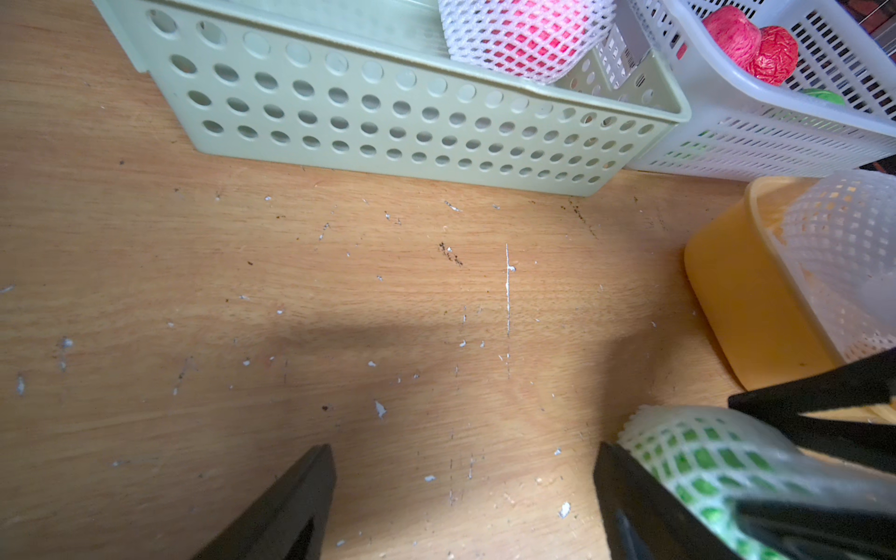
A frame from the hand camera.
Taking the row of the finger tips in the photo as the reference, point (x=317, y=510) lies below it.
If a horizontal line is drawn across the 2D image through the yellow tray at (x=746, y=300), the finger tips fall below it.
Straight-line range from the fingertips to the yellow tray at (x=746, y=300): 0.231 metres.
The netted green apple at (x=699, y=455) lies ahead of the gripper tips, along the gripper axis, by 0.023 metres.
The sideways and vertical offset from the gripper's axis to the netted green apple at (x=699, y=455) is 0.098 metres to the right and 0.029 metres down.
